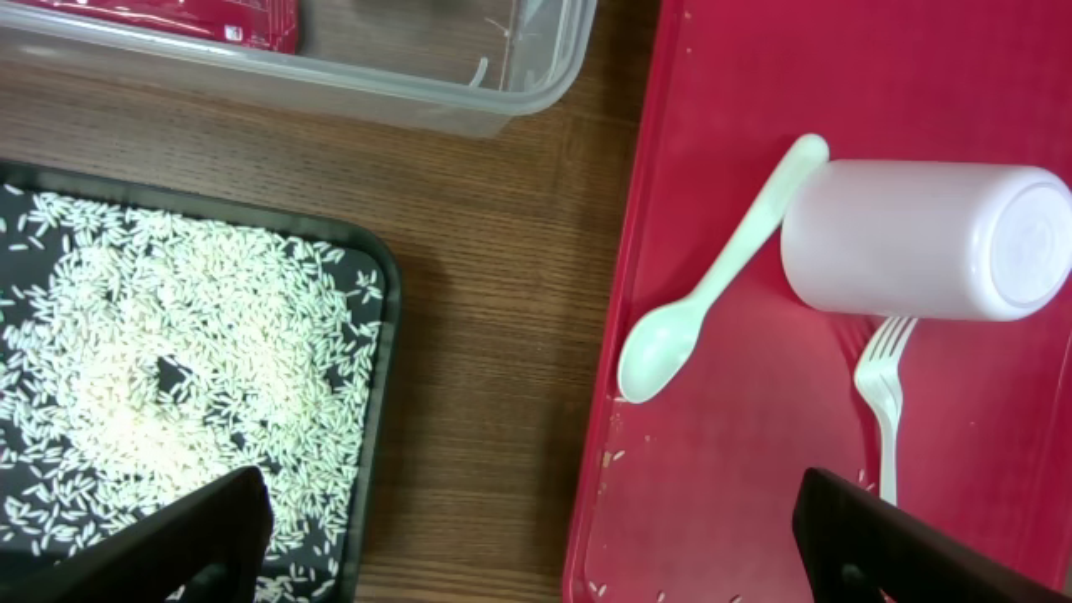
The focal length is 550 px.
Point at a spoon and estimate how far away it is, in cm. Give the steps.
Location: (660, 342)
Edges: (621, 391), (823, 139)
Size in pixels = √((823 − 621)² + (391 − 139)²) = 323 px
Actual size ≈ 15.8 cm
Depth = focal length × actual size ÷ size in pixels = 550 × 15.8 ÷ 323 = 26.9 cm
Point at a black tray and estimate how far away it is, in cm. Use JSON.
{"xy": [27, 176], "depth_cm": 21.0}
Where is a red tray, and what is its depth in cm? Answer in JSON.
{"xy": [917, 77], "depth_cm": 27.9}
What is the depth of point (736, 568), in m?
0.288
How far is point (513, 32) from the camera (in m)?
0.240
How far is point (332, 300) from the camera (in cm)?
23.6
